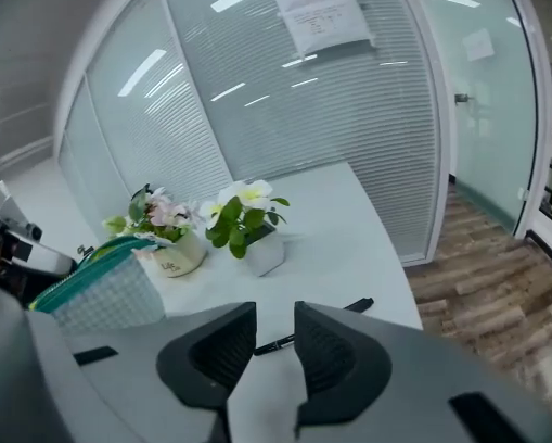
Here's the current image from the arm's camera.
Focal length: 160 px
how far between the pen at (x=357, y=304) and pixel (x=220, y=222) Straight line: 18.7 cm.
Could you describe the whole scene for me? A wide-angle view looks past two black gripper fingers at a white table holding a black pen, two pots of flowers and a pouch with green trim. Behind the table are glass partitions with blinds, and a paper or packet hangs on one of them. To the right there is a glass door and a wood-look floor.
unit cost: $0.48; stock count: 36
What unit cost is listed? $0.48
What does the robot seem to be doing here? Apparently reaching for a pen
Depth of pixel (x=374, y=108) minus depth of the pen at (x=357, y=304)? The gap is 40.5 cm.
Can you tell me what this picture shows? A dark two-fingered gripper is held over a white table with a pen, two potted flower arrangements and a zippered pouch on it.
